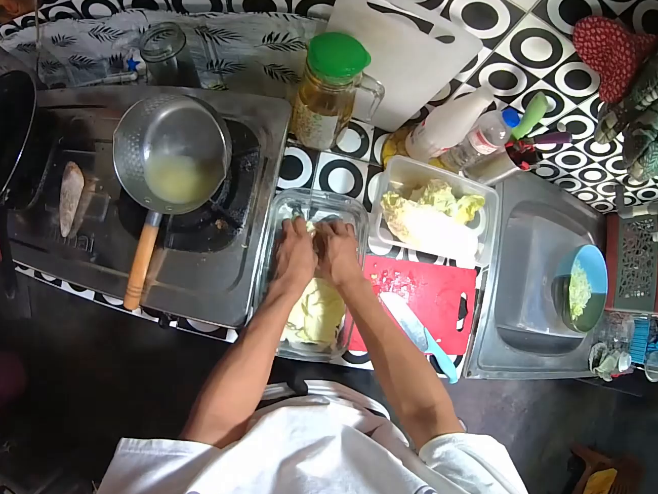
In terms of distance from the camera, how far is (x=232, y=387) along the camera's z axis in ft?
1.084

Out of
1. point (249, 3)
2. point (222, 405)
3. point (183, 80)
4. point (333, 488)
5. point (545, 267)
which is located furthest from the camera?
point (545, 267)

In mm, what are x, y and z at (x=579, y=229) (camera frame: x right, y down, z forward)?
(712, -51, 665)

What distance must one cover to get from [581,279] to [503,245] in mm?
256

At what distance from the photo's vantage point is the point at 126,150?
14.44 inches

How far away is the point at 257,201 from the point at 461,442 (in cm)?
42.2

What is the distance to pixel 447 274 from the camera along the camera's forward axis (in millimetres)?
611

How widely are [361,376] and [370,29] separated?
1.954ft

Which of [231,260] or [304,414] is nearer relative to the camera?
[304,414]

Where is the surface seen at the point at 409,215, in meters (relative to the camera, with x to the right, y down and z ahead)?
(0.126, -0.049, 0.471)

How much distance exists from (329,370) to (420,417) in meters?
0.246

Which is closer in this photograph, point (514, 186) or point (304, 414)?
point (304, 414)

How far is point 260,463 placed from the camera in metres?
0.256

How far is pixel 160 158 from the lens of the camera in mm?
420

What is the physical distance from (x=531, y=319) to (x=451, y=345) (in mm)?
217

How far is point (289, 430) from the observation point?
0.331 m

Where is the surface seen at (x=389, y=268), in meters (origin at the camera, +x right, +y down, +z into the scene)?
(0.117, 0.041, 0.596)

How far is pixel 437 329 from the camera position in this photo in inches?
23.46

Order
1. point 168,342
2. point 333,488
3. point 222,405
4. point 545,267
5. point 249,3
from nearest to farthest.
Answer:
point 333,488 < point 222,405 < point 249,3 < point 545,267 < point 168,342

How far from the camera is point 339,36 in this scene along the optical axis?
1.174 ft

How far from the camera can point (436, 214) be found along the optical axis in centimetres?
48.7

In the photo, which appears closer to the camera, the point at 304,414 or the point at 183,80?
the point at 304,414

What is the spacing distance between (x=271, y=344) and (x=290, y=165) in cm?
35.6
